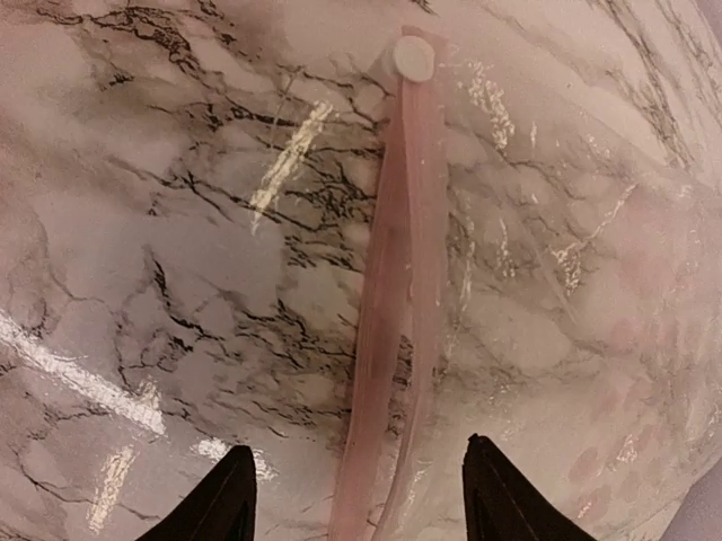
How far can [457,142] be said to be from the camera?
0.441ft

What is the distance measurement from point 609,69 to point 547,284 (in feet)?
0.43

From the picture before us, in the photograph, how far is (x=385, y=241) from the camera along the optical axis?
129 mm

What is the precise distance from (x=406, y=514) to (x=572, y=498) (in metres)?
0.13

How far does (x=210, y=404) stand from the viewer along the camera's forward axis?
0.12m

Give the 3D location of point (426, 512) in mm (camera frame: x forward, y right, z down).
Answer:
(148, 34, 110)

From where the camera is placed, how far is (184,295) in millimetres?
110

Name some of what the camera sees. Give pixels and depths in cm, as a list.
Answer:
- pinkish zipper (395,315): 13.3 cm

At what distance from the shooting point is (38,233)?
0.303 feet

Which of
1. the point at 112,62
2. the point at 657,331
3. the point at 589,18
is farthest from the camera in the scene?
the point at 657,331

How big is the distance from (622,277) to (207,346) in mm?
203

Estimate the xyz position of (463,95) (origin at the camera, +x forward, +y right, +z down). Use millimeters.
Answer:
(134, 42, -65)

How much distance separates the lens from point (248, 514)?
8.6cm

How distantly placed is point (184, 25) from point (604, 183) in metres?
0.20

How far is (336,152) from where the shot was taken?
0.12m

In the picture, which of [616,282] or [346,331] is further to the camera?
[616,282]

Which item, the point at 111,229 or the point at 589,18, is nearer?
the point at 111,229

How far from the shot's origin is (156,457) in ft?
0.36
